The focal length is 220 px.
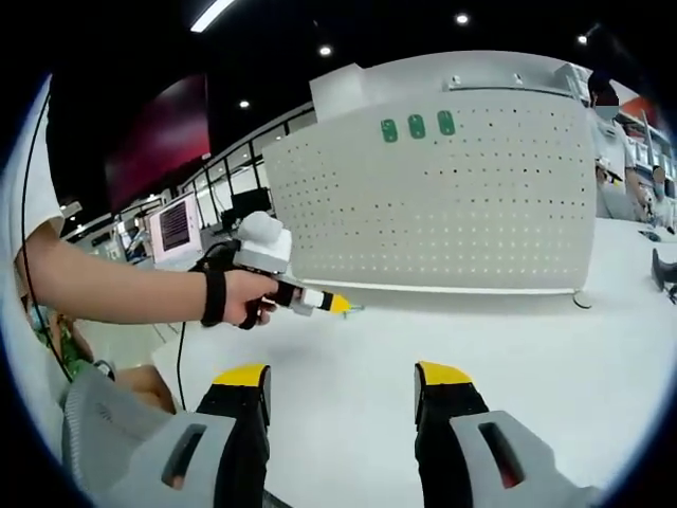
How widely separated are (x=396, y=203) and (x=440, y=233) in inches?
3.84

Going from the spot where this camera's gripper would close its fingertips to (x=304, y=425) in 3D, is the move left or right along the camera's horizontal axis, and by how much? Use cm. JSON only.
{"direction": "left", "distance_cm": 5.5}

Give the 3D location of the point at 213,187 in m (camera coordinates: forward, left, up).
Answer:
(4.748, 3.255, 1.856)

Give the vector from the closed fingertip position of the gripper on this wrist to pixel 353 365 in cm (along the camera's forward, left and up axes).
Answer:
(16.3, -0.5, -9.1)

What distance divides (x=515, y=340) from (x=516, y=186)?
243mm

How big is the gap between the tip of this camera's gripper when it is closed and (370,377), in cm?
16.9

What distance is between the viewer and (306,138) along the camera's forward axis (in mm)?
420

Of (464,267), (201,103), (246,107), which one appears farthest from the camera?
(246,107)

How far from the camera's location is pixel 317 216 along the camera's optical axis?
0.488m

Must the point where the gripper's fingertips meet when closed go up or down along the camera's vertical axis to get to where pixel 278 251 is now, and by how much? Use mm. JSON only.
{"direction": "up", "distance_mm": 68}

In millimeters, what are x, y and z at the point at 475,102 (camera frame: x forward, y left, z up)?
(245, -216, 259)

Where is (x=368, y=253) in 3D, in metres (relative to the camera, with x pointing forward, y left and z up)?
(0.464, -0.055, 0.017)

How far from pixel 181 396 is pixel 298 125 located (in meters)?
4.109

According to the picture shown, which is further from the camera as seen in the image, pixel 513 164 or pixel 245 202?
pixel 245 202

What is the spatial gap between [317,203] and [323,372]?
339 mm

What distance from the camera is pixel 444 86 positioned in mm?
1430

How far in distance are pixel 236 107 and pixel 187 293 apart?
4.187m

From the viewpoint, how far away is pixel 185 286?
195 mm

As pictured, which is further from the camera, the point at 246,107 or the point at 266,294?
the point at 246,107

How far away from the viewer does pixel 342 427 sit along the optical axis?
19.9 centimetres

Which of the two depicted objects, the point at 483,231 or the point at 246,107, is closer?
the point at 483,231

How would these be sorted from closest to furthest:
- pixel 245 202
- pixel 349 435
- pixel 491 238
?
pixel 349 435 → pixel 491 238 → pixel 245 202

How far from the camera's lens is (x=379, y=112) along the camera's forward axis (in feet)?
1.088

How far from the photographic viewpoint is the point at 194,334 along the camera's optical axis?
426 millimetres

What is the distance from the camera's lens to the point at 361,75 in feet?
6.873

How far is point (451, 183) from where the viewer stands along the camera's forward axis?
0.329 metres
